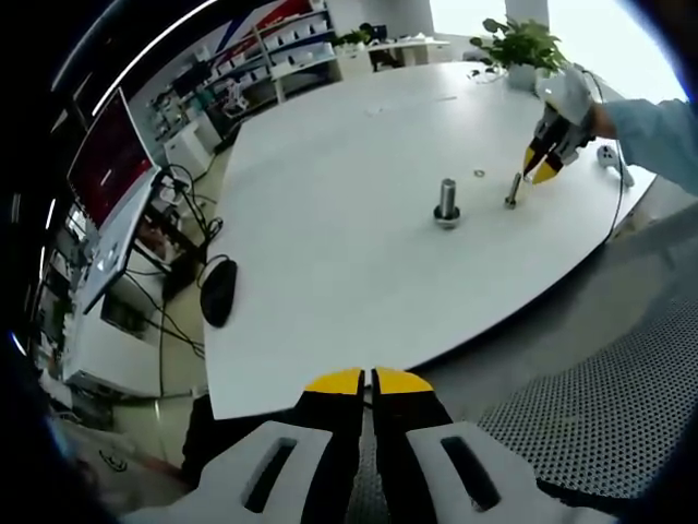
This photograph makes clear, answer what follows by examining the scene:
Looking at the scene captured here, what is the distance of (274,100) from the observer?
334.7cm

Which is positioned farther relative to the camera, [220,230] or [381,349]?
[220,230]

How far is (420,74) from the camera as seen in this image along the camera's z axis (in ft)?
2.400

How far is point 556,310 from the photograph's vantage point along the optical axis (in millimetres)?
212

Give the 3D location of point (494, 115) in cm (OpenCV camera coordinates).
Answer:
(35.9, -41.0, 44.8)

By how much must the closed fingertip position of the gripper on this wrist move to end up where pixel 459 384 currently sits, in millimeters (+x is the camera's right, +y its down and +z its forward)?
(104, 71, 77)

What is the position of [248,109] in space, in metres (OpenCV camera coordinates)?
(-2.103, -2.901, 3.151)

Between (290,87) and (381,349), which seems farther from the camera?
(290,87)

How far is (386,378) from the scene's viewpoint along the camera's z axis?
93 mm

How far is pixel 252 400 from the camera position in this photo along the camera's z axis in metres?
0.234

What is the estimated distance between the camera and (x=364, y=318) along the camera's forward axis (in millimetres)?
262

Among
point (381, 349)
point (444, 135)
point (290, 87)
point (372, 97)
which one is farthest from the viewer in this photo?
point (290, 87)

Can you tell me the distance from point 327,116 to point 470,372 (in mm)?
736

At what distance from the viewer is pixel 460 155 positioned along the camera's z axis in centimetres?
37.4

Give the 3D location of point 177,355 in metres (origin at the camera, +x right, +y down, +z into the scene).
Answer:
(-1.344, 0.642, 1.186)

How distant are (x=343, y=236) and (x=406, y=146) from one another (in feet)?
0.811

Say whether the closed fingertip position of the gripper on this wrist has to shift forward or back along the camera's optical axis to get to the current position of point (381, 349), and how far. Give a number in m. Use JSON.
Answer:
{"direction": "forward", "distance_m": 0.114}

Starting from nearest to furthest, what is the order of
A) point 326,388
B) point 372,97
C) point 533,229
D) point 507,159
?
point 326,388 → point 533,229 → point 507,159 → point 372,97

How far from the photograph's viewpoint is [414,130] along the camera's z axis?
45.0 cm

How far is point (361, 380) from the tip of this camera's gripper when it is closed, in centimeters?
2.9

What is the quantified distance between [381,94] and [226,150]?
334.8cm

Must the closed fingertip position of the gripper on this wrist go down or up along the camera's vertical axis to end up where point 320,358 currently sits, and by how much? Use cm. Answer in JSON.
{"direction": "down", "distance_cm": 5.5}

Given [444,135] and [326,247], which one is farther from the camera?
[444,135]

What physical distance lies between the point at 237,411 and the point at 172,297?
76.14 inches

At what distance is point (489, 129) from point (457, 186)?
25.3 cm

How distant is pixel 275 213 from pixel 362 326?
10.71 inches

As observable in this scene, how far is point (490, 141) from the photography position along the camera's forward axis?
0.385 meters
